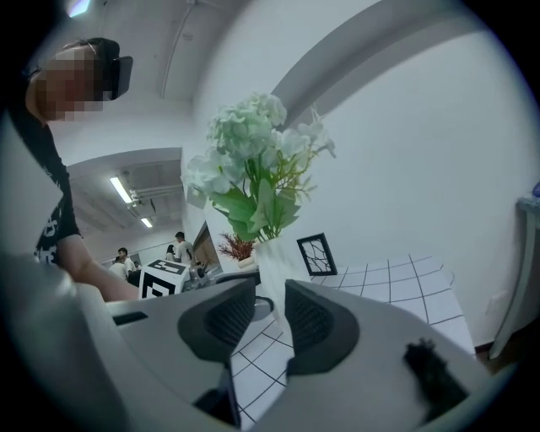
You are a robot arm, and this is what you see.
Q: Can you tell how far pixel (168, 137) is from the camera, in centimeters? Format: JSON
A: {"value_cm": 105.4}
Q: please estimate depth for pixel (196, 281)
Report lengths in centimeters. Format: JSON
A: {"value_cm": 18.0}
Q: What is the depth value of pixel (357, 203), in centimeters? Format: JSON
A: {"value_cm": 41.9}
